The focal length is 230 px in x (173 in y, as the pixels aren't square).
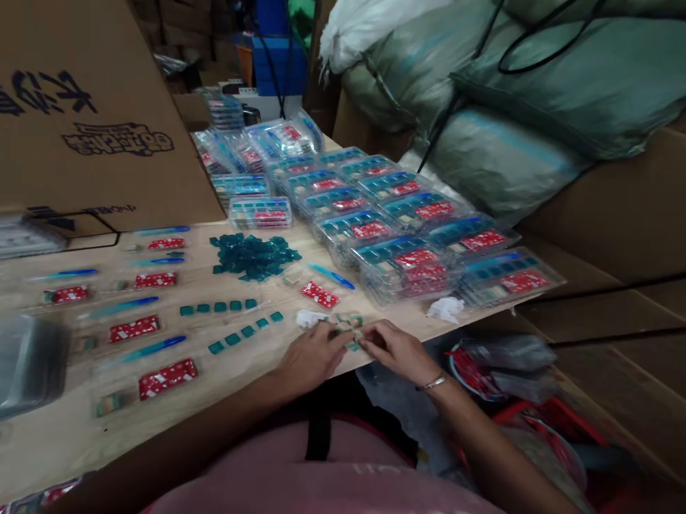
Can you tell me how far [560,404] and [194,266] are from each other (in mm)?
1509

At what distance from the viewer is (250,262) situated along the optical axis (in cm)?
45.0

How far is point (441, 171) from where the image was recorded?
0.86 m

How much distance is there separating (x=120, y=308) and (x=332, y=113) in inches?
61.74

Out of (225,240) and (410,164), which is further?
(410,164)

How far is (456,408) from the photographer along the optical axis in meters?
0.31

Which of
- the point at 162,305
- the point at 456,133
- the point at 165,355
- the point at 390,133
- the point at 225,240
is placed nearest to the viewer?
the point at 165,355

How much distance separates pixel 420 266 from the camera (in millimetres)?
418

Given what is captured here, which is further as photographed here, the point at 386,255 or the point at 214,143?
the point at 214,143

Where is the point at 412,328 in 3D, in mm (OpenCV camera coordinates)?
(123, 176, 444)

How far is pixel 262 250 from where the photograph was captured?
0.47m

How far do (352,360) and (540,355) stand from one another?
95.2 cm

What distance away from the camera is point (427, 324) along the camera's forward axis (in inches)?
17.99

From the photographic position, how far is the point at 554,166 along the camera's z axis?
2.114 feet

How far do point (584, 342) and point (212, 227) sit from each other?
1251mm

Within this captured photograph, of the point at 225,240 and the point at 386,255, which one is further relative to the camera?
the point at 225,240

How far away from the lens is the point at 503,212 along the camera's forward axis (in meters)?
0.76

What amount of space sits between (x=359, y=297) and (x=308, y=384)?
0.22 metres

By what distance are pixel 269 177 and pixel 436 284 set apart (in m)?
0.52

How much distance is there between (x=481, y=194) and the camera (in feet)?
2.47

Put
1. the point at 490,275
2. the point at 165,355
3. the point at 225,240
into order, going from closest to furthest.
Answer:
the point at 165,355, the point at 490,275, the point at 225,240

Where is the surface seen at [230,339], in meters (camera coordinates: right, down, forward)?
(-0.183, 0.176, 0.338)

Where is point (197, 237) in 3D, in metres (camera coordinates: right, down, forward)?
(-0.350, -0.061, 0.491)
